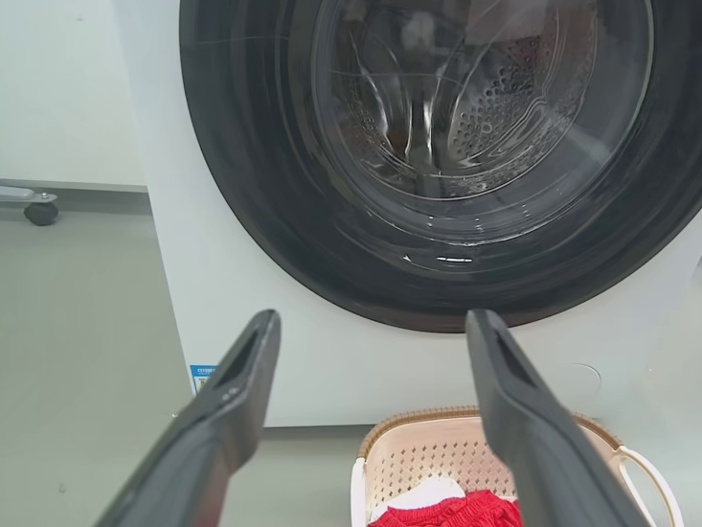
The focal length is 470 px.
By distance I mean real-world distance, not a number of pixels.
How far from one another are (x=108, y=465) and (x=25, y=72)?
3.203 feet

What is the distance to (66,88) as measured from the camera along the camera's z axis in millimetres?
1143

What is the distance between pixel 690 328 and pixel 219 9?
113.5 centimetres

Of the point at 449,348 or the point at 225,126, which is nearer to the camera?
the point at 225,126

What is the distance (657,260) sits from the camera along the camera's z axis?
0.513 meters

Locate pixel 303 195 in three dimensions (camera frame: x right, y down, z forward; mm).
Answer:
(-44, -62, 446)

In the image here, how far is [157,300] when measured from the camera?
0.945m

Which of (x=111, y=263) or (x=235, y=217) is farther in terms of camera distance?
(x=111, y=263)

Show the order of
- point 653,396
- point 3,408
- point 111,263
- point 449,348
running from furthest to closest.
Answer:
point 111,263
point 653,396
point 3,408
point 449,348

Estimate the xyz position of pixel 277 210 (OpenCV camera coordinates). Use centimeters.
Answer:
(-6.8, -4.9, 44.7)

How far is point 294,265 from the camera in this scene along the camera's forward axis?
1.574ft

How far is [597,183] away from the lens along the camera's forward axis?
48.1cm

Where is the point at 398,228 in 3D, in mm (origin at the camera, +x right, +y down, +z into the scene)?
(50, -35, 483)

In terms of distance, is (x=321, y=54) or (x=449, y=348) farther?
(x=449, y=348)

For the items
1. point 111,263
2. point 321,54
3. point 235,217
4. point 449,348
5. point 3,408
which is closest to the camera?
point 321,54

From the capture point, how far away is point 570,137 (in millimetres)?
488

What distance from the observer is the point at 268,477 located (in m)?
0.598

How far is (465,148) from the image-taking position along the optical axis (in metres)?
0.494

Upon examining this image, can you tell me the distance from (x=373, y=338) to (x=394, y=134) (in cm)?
23.4

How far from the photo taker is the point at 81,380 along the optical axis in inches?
29.35

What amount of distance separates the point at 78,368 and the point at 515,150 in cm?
74.1

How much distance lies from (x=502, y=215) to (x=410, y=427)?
253 mm

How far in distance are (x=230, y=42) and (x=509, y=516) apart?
524mm
